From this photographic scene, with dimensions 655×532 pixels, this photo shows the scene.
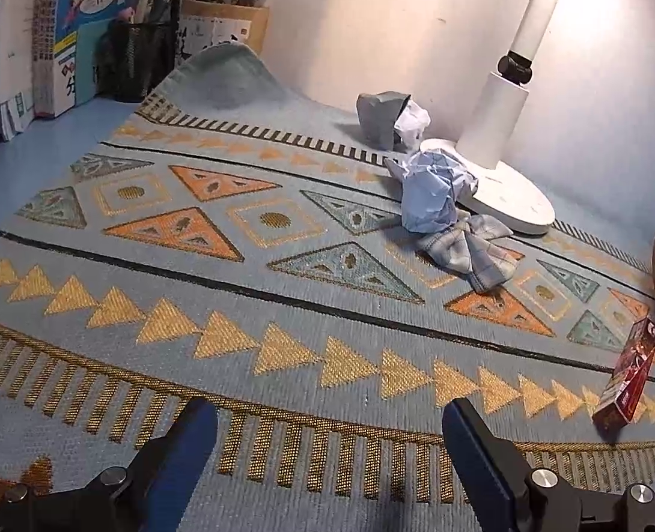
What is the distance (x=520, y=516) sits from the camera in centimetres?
5.6

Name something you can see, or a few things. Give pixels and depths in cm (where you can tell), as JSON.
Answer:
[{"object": "grey cloth bow", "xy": [475, 252], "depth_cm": 22.9}, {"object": "mesh pen holder", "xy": [138, 54]}, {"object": "dark paper ball", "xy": [384, 114], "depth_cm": 33.9}, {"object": "cardboard box", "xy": [223, 24], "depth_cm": 29.9}]

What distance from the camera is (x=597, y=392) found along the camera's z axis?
180mm

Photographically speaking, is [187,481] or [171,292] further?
[171,292]

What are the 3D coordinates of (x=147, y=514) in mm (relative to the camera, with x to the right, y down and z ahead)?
(-37, 49, 56)

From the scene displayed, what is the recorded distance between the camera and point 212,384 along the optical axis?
136mm

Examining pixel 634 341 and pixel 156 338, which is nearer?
pixel 156 338

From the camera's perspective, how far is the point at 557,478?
6.2 cm

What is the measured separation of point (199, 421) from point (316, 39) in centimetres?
42.4

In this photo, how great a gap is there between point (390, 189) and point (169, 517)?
27.9 cm

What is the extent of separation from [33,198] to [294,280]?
0.197 metres

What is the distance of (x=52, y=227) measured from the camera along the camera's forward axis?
17.8 cm

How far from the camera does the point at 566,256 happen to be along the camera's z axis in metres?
0.308

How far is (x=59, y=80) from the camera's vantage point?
281 mm

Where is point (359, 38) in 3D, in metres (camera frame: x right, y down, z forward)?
(0.037, -0.268, 0.374)

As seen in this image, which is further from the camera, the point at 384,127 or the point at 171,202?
the point at 384,127

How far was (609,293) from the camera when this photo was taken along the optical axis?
0.282 meters

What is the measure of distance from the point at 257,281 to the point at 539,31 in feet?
1.178
